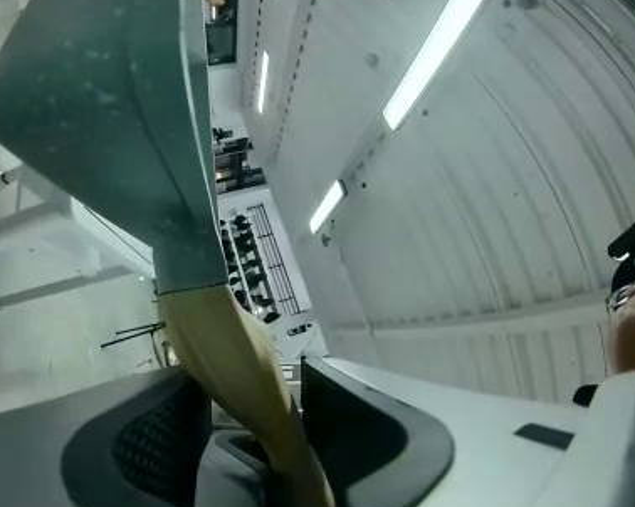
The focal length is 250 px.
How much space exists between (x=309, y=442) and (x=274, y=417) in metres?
0.02

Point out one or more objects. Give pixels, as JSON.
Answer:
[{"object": "teal rectangular metal pan", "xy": [113, 88]}]

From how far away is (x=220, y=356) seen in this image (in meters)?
0.09

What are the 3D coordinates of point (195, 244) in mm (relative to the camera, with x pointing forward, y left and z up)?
(87, 45, 3)

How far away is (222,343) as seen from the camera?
8.7 cm

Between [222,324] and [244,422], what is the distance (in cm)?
4.4

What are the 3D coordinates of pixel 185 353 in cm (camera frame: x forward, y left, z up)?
(8.4, 4.8, -3.9)

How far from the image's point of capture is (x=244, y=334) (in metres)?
0.09

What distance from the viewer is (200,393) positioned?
88 millimetres

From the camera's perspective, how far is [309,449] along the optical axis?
0.10 metres

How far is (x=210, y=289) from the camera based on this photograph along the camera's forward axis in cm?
8.8

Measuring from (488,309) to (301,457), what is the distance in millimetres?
2763

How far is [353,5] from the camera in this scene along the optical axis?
1.76 metres

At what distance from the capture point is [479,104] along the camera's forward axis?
1.57 metres

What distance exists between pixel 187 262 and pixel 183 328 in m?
0.03
